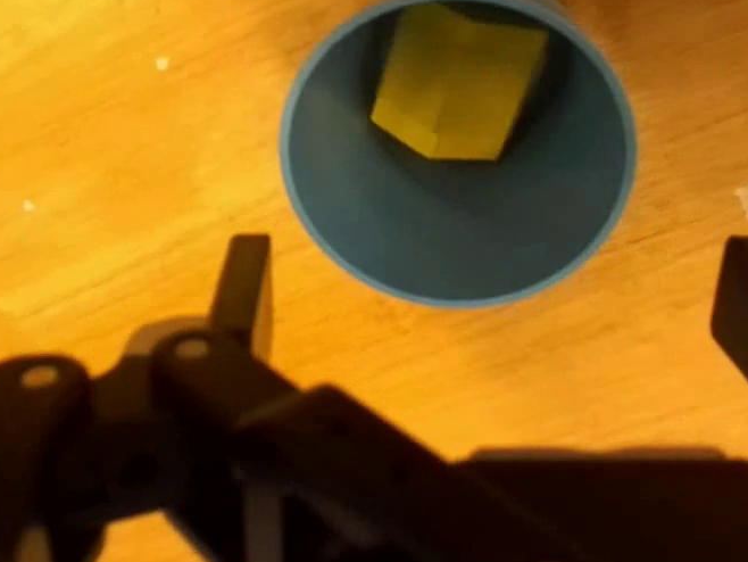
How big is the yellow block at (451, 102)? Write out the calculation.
True size ≈ 4.0 cm
Edges: (435, 158), (477, 20)
Apparent size = √((477 - 435)² + (158 - 20)²) = 144 px
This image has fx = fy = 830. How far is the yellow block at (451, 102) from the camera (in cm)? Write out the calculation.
Distance from the camera = focal length · true size / apparent size = 830 · 4.0 / 144 = 23.1 cm
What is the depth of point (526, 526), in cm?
7.4
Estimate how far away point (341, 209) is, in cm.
21.8
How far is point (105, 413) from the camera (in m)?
0.108
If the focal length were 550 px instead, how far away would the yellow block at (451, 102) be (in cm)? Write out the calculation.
Distance from the camera = focal length · true size / apparent size = 550 · 4.0 / 144 = 15.3 cm
